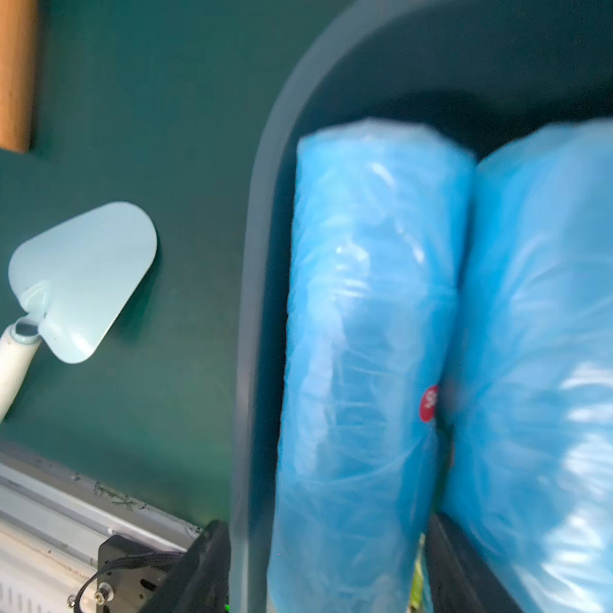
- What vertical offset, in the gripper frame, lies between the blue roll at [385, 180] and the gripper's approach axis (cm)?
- up by 8.1 centimeters
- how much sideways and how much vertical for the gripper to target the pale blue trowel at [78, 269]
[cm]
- left by 13.8 centimeters, up by 2.8 centimeters
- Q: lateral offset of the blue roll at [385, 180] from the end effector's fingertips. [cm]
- right by 1.5 centimeters
